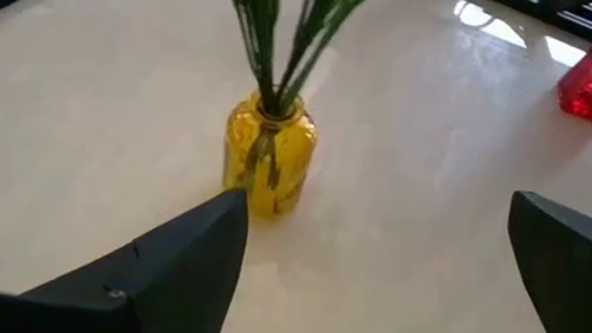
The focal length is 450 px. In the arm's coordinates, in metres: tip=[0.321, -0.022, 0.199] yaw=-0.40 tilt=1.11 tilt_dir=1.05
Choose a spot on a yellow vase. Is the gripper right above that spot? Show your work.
Yellow vase: at (271, 158)
Spot straight below the gripper: below the image
Gap right in the image ≈ -0.014 m
Gap up in the image ≈ 0.133 m
Image right, in the arm's axes = (cos(yaw), sin(yaw)) = (cos(-0.40), sin(-0.40)) = (0.921, -0.389)
Image up, in the arm's axes = (-sin(yaw), cos(yaw)) = (0.389, 0.921)
Move = gap right × image right + gap up × image up = -0.014 × (0.921, -0.389) + 0.133 × (0.389, 0.921) = (0.039, 0.128) m
Goal = tip + move = (0.321, -0.022) + (0.039, 0.128) = (0.360, 0.106) m
Length of the move = √(0.039² + 0.128²) = 0.134 m
Lined up (within 0.02 m)? 0.134 ≥ 0.02, so no
